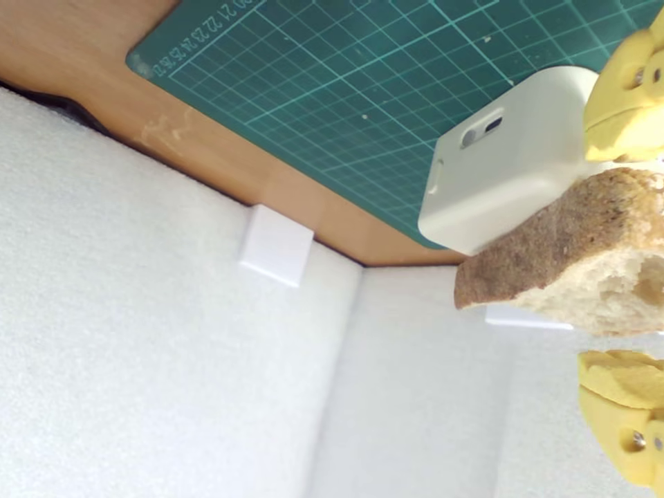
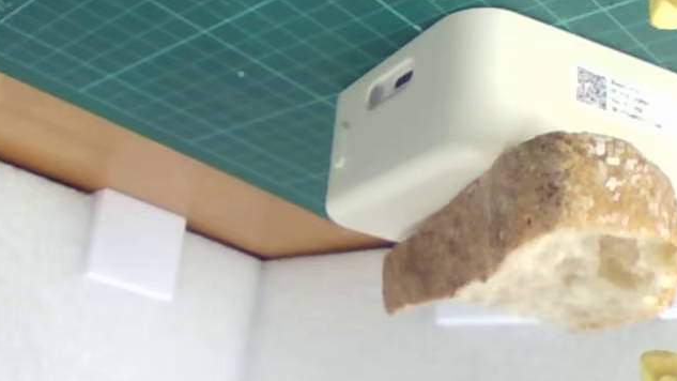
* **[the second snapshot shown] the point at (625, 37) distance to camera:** 0.314 m
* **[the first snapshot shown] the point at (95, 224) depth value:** 0.436 m
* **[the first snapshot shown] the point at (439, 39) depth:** 0.245 m
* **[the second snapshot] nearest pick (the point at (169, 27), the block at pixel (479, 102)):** The block at pixel (479, 102)
